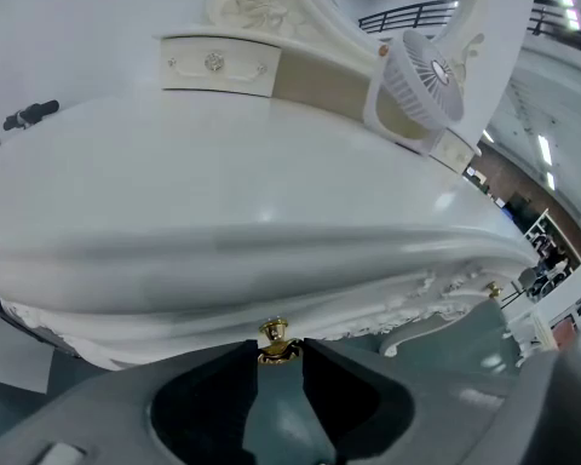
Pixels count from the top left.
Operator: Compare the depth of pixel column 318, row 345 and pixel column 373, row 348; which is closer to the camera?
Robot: pixel column 318, row 345
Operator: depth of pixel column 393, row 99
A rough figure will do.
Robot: 8 inches
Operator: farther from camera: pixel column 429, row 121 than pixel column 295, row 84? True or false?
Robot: false
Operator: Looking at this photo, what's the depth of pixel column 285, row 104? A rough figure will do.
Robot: 9 inches
